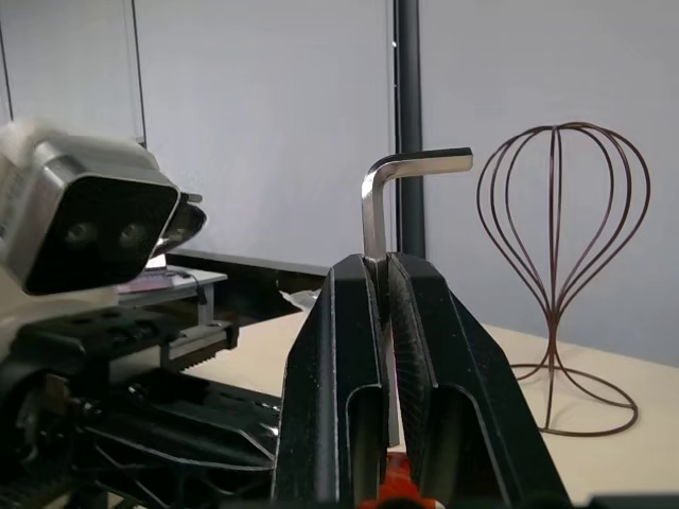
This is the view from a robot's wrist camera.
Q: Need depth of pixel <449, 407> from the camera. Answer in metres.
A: 0.061 m
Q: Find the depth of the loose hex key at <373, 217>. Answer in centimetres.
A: 9.7 cm
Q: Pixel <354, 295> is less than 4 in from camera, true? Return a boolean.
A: True
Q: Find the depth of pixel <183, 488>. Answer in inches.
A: 3.5 in
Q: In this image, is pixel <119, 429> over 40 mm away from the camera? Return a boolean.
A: True
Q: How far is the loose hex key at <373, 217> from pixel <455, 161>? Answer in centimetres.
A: 2.9 cm
